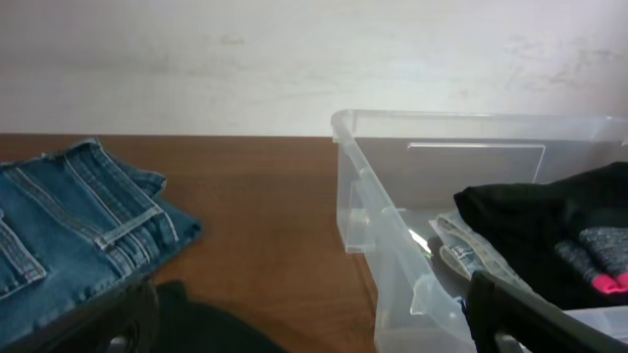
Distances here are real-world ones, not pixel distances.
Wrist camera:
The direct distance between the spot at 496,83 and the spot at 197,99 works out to 588 mm.
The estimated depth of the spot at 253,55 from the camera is 556 mm.
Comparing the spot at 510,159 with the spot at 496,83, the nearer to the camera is the spot at 510,159.
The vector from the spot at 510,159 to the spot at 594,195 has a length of 140 mm.
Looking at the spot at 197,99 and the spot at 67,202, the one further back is the spot at 197,99.
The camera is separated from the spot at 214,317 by 268 mm.
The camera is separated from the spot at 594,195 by 286 mm.
